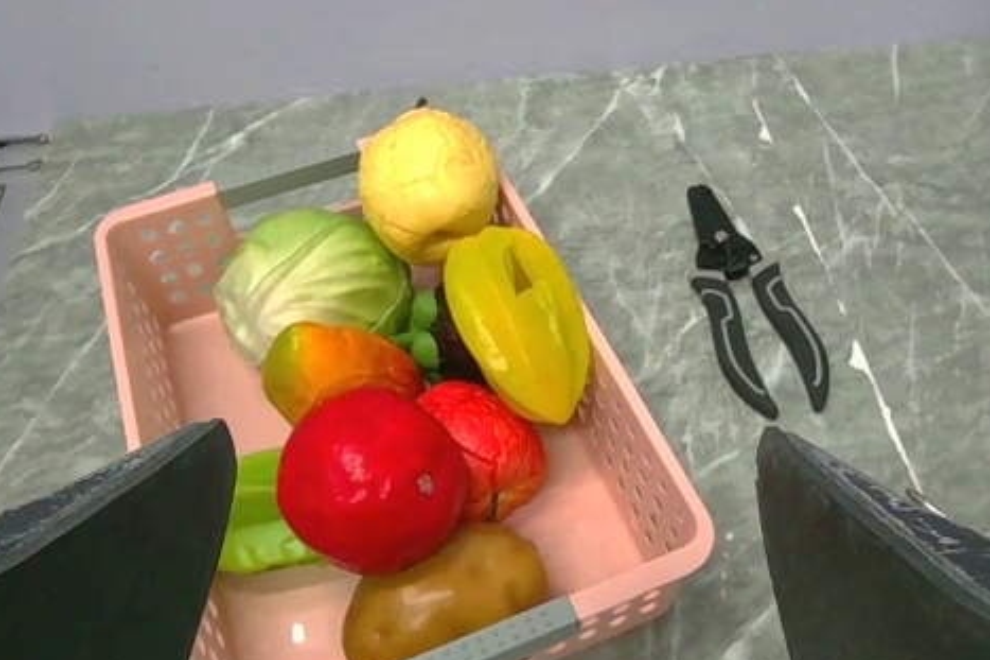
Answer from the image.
[request] In this image, is the yellow pepper narrower than 9 cm? Return a boolean.
[reply] True
[request] Distance of the food at (478,582) from the lens in centimetres?
[reply] Approx. 37.6 cm.
[request] Give me a length estimate for the yellow pepper. In centimetres, please.
[reply] Approx. 9.5 cm.
